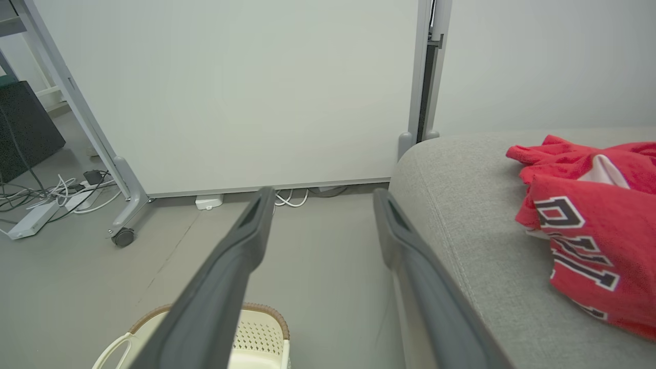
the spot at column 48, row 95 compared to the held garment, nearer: No held garment in this image.
